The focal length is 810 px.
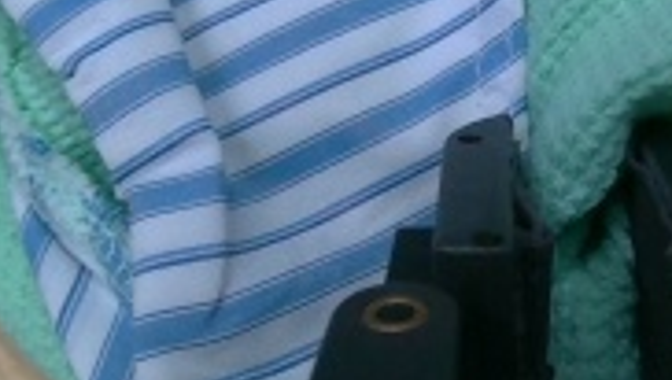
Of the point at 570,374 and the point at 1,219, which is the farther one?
the point at 1,219

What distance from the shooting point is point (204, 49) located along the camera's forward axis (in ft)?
0.357

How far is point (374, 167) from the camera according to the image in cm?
9.7

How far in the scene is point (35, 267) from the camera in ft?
0.342

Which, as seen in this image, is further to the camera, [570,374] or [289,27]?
[289,27]

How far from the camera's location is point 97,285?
0.328ft

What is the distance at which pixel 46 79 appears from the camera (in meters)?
0.105

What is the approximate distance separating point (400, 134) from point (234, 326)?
29 mm

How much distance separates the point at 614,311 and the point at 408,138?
3.2cm

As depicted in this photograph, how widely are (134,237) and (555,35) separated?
0.173ft

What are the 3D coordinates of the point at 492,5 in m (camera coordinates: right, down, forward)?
(0.020, -0.024, 0.100)

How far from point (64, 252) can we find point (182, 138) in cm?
2.0

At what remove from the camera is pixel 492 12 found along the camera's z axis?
100 mm

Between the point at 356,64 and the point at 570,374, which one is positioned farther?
the point at 356,64

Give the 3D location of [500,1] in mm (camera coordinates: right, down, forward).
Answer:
(21, -24, 100)

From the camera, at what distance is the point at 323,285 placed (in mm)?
96

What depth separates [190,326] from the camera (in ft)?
0.313

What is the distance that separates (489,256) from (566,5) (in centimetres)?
3.7

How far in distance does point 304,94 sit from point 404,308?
0.041m

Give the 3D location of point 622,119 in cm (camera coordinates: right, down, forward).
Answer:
(3.0, -0.7, 8.1)

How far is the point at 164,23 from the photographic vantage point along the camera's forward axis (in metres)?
0.102
